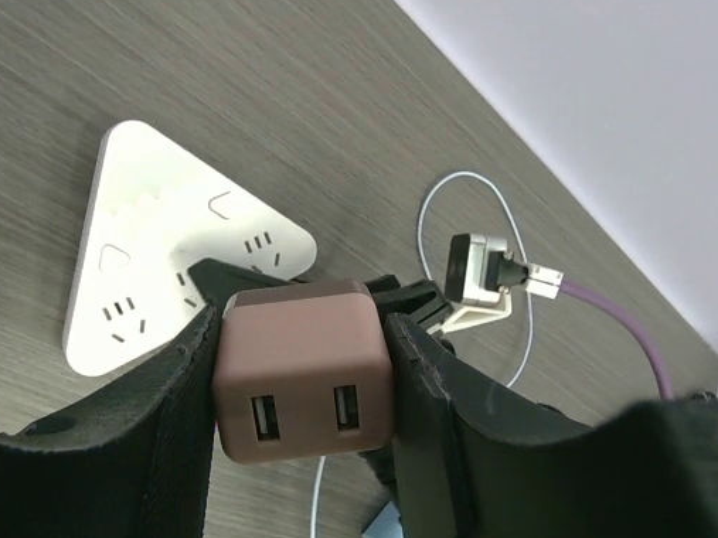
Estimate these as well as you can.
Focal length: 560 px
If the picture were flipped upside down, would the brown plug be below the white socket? no
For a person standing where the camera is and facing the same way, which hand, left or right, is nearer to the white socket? left
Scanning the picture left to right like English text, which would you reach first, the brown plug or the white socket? the white socket
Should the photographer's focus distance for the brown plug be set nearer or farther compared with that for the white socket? nearer
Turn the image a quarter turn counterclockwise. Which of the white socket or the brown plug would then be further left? the white socket
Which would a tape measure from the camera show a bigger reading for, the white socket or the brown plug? the white socket
